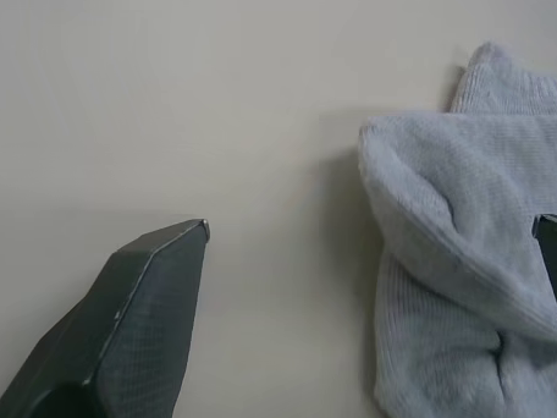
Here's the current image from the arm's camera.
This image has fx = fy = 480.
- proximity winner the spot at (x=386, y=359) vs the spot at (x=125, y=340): spot at (x=125, y=340)
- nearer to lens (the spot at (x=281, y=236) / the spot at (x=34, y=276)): spot at (x=34, y=276)
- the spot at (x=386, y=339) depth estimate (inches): 4.4
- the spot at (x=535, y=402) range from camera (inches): 4.6
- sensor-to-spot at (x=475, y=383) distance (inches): 4.4
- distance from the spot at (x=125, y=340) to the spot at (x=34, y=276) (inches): 1.5
